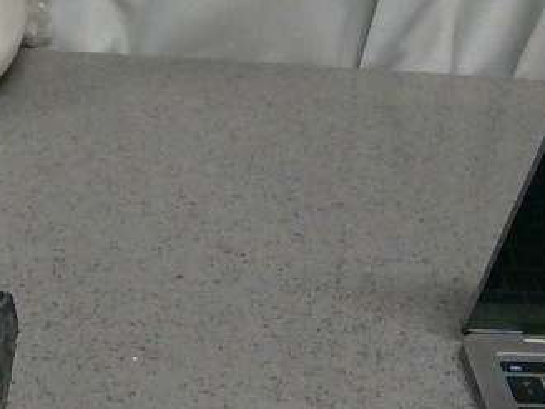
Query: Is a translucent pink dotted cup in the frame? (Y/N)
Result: N
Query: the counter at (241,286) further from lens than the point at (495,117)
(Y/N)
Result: N
